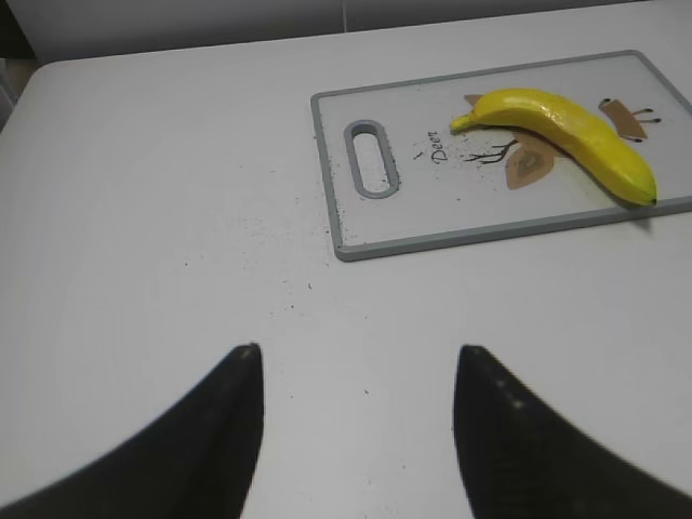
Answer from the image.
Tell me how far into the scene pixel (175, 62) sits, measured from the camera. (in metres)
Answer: Roughly 0.63 metres.
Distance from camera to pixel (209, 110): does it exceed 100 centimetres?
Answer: nope
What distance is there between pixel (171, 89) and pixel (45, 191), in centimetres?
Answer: 18 centimetres
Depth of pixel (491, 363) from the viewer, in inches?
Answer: 4 inches, roughly.
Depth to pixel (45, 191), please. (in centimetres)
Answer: Its depth is about 50 centimetres.
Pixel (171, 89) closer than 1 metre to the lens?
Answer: yep
